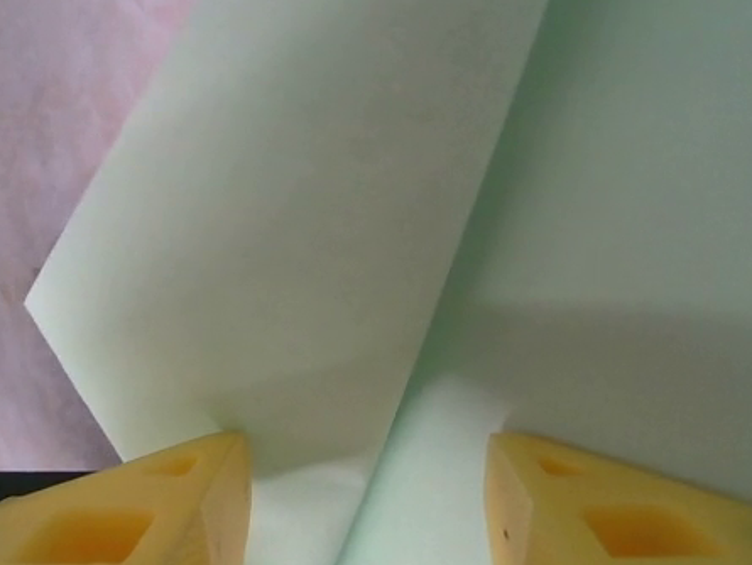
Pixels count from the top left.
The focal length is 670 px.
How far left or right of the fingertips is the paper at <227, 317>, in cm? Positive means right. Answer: -2.2
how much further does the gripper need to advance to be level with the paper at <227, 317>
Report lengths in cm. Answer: 1.9
